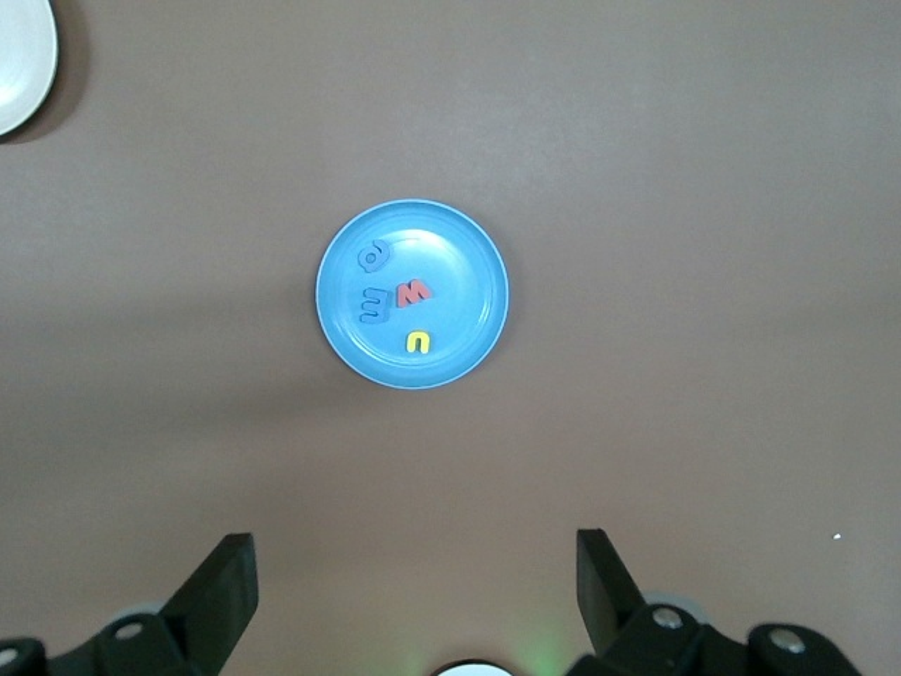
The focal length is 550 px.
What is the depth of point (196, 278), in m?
0.563
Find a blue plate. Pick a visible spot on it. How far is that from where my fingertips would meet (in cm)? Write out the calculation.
Where the fingertips would meet: pixel (417, 538), depth ≈ 16.4 cm
Blue plate: pixel (411, 282), depth ≈ 57.3 cm
Ahead = object depth - fingertip depth = 57.3 - 16.4 = 40.9 cm
Right of the fingertips ≈ -3.3 cm
Down from the fingertips ≈ -12.0 cm
Total distance = sqrt(ahead^2 + right^2 + down^2) = sqrt(40.9^2 + (-3.3)^2 + (-12.0)^2) = 42.8 cm
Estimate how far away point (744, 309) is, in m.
0.613
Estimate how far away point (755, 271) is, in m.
0.604
